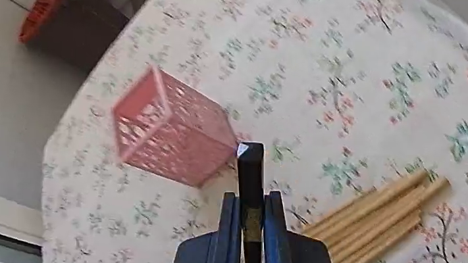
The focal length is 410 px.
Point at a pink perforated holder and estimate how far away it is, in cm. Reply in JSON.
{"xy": [169, 131], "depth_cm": 34.5}
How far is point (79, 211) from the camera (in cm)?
55.2
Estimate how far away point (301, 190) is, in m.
0.35
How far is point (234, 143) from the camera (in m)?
0.41
